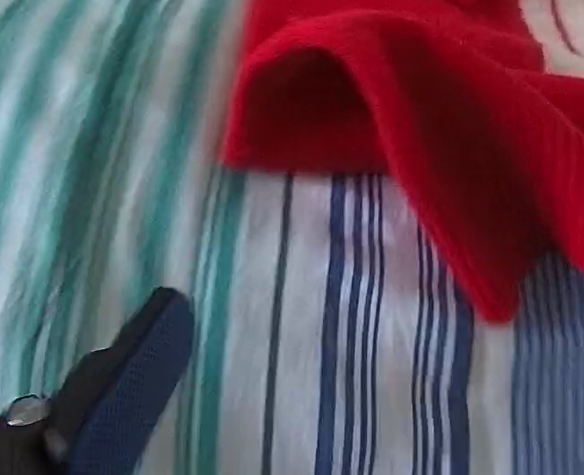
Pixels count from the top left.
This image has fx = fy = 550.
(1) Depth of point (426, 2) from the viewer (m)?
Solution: Around 0.192m
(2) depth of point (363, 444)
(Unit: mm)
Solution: Around 140mm
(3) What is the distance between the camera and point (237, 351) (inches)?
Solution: Around 5.6in
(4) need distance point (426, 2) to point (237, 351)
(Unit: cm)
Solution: Around 14.5cm
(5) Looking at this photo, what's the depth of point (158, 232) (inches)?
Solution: Around 5.9in
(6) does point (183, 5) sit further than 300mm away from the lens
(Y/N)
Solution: N
